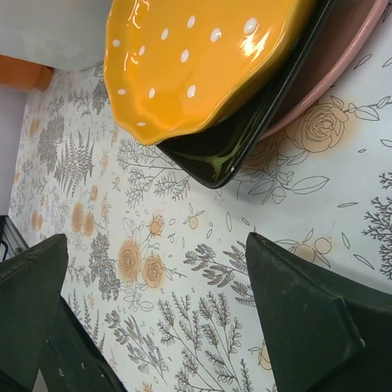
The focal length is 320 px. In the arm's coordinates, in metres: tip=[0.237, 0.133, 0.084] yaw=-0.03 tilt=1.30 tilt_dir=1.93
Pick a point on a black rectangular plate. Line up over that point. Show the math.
Black rectangular plate: at (240, 138)
Going straight down, the gripper lands at: (256, 248)
Gap right in the picture ≈ 0.015 m (as if seen from straight overhead; perspective puts the point's pixel left of the landing spot)
Gap up in the picture ≈ 0.057 m
Picture right, in the arm's axes = (cos(yaw), sin(yaw)) = (cos(-0.03), sin(-0.03)) = (1.000, -0.030)
Picture up, in the arm's axes = (-sin(yaw), cos(yaw)) = (0.030, 1.000)
Move = gap right × picture right + gap up × picture up = 0.015 × (1.000, -0.030) + 0.057 × (0.030, 1.000) = (0.017, 0.057) m
Goal = tip + move = (0.237, 0.133) + (0.017, 0.057) = (0.254, 0.190) m
Length of the move = √(0.017² + 0.057²) = 0.059 m
Lined up before the move (within 0.02 m)? 0.059 ≥ 0.02, so no
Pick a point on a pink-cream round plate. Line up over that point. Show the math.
Pink-cream round plate: at (331, 65)
Going straight down, the gripper lands at: (256, 248)
Gap right in the picture ≈ 0.062 m
Gap up in the picture ≈ 0.084 m
Picture right, in the arm's axes = (cos(yaw), sin(yaw)) = (cos(-0.03), sin(-0.03)) = (1.000, -0.030)
Picture up, in the arm's axes = (-sin(yaw), cos(yaw)) = (0.030, 1.000)
Move = gap right × picture right + gap up × picture up = 0.062 × (1.000, -0.030) + 0.084 × (0.030, 1.000) = (0.065, 0.082) m
Goal = tip + move = (0.237, 0.133) + (0.065, 0.082) = (0.302, 0.215) m
Length of the move = √(0.065² + 0.082²) = 0.105 m
Lined up before the move (within 0.02 m)? 0.105 ≥ 0.02, so no
